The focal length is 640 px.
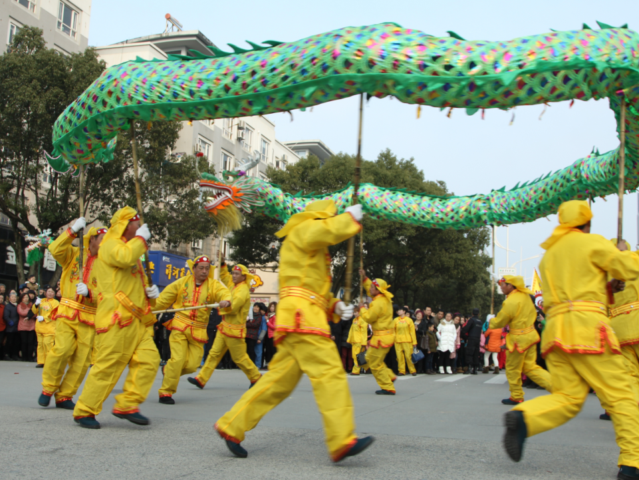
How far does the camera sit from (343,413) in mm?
4070

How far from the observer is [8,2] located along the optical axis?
2450 cm

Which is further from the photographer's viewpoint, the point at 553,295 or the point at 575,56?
the point at 575,56

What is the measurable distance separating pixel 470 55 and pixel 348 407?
3269 millimetres

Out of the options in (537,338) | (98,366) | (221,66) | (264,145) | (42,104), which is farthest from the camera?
(264,145)

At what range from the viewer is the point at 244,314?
8643 mm

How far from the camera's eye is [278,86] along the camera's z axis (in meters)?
5.98

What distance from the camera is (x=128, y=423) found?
567 centimetres

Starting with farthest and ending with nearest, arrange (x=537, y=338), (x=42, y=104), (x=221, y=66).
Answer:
1. (x=42, y=104)
2. (x=537, y=338)
3. (x=221, y=66)

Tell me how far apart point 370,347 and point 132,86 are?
5.18 m

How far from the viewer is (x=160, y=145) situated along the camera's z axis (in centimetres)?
2047

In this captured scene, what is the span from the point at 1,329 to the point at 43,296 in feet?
5.06

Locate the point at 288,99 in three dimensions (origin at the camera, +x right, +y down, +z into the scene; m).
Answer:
(-0.29, -1.33, 6.06)

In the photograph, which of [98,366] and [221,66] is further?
[221,66]

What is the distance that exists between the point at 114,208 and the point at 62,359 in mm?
14708

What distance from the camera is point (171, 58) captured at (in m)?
6.94

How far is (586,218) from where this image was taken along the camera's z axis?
458cm

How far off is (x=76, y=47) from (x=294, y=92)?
83.2ft

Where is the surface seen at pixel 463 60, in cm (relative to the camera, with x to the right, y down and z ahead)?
(125, -157, 557)

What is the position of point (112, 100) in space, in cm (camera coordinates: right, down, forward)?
(-223, -150, 685)

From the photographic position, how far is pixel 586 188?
786 cm

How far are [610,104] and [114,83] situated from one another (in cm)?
510

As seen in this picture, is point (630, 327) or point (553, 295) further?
point (630, 327)
